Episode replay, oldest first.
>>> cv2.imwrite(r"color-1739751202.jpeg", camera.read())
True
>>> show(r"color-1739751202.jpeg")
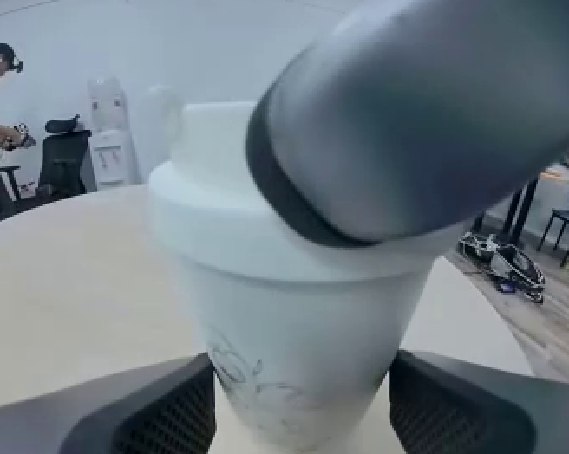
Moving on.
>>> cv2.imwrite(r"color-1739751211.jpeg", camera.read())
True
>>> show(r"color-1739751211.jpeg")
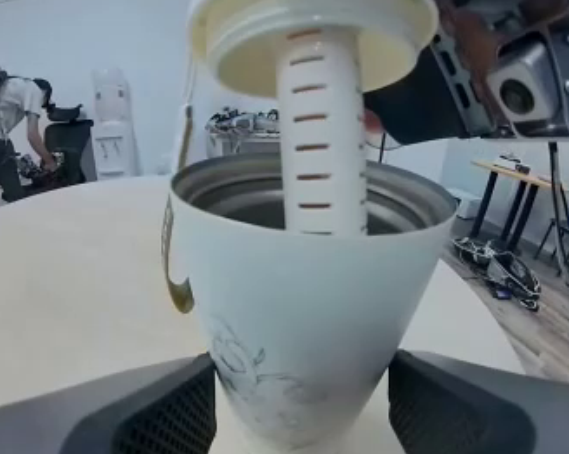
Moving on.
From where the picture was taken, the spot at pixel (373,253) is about 2 inches away.
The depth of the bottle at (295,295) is 2 inches.
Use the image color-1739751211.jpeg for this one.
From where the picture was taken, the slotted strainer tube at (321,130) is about 2 inches away.
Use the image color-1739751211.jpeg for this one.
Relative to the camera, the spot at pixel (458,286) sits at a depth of 12 inches.
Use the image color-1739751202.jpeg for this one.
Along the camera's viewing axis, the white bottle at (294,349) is 2 inches out.
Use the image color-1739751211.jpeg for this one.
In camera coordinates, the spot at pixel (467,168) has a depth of 121 inches.
